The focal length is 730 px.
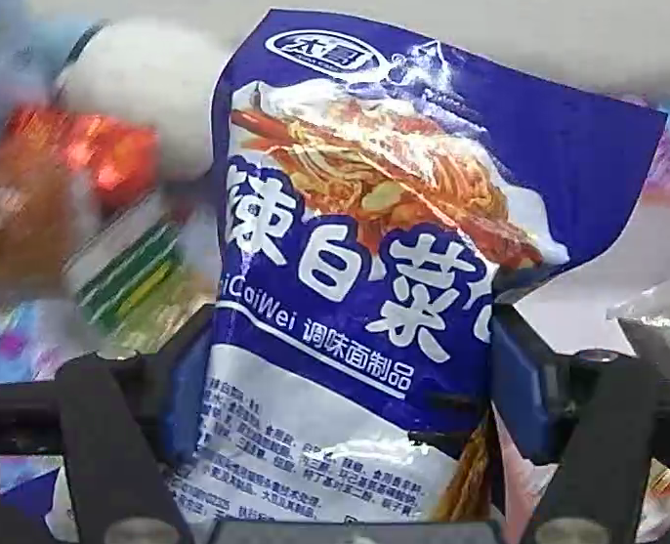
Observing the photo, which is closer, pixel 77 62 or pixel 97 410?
pixel 97 410

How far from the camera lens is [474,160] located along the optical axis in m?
0.16

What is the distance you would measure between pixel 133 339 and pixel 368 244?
32.3 cm

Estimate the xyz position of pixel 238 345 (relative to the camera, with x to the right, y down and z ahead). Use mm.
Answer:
(-18, 14, 137)

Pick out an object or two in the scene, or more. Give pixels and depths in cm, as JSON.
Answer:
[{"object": "green-labelled packet", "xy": [136, 269], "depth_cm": 46.1}, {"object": "plush toy", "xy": [145, 83], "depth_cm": 47.3}, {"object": "blue snack pouch", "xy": [400, 221], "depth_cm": 14.7}]

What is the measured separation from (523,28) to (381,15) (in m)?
0.20

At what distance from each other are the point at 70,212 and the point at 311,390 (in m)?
0.34

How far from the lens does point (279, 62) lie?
0.535ft

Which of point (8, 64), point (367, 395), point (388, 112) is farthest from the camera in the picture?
point (8, 64)

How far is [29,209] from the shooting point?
1.368 ft

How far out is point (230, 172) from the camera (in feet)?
0.49

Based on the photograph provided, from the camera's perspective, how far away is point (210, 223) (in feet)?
1.78

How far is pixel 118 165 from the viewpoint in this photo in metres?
0.46

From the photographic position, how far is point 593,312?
2.023ft

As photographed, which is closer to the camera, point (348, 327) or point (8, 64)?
point (348, 327)

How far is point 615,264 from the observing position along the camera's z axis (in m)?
0.62

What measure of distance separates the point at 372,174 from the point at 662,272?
575 mm

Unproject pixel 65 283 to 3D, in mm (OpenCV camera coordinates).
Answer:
(-159, 11, 415)
